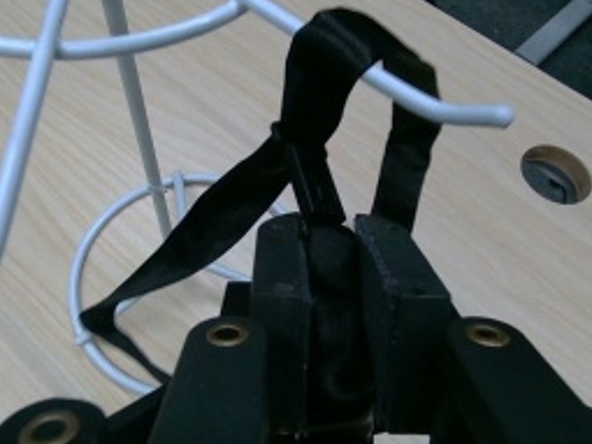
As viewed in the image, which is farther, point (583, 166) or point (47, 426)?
point (583, 166)

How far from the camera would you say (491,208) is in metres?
0.330

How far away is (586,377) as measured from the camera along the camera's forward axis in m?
0.279

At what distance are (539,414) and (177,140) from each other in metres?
0.306

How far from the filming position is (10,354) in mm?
257

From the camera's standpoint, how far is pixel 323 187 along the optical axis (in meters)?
0.112

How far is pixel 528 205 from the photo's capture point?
1.093ft

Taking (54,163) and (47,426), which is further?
(54,163)

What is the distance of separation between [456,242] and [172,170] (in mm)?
184

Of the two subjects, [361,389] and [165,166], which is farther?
[165,166]

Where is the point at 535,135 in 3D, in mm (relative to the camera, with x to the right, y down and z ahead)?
(170, -61, 364)

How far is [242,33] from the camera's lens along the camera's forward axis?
0.389 metres

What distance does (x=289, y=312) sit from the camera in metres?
0.077

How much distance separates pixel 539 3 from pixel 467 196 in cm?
137.6

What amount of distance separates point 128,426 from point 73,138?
11.88 inches

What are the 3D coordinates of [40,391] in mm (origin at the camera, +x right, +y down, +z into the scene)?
(-129, 86, 249)

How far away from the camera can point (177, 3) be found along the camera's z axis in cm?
39.9

